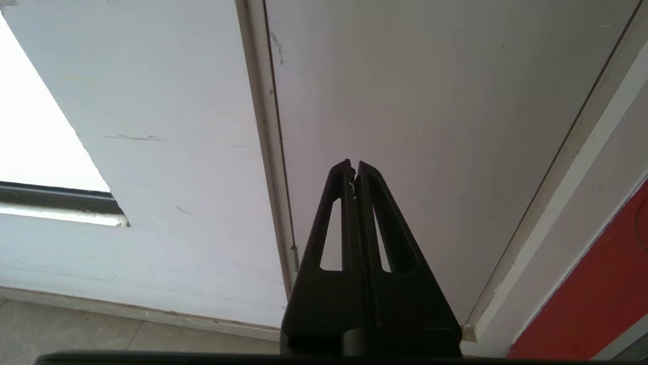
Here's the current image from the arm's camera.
Estimate the real-world distance between pixel (515, 286) and the tiled floor at (76, 329). I need it in centimetres. Just the number.
147.0
I want to know how far pixel (119, 301) is from the camera. I need it in centimetres. Just the number.
119.9
From pixel (532, 129), how far is pixel (119, 301) (centimetres)? Just the number.
137.5
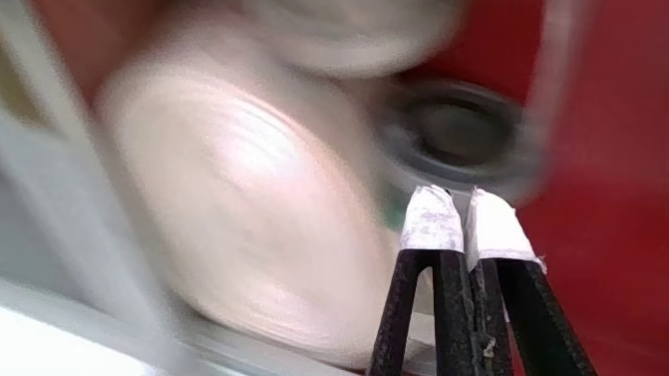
Estimate the real-world distance between pixel (72, 374) and the round coupling at (458, 133). I need it in centimetres. Just the number.
44.4
I want to know how far the round coupling at (458, 133) is from the camera. I need it in centimetres. Just the number.
40.9
From pixel (274, 296), how far is pixel (600, 161) (centimetres)? Just the number.
25.6
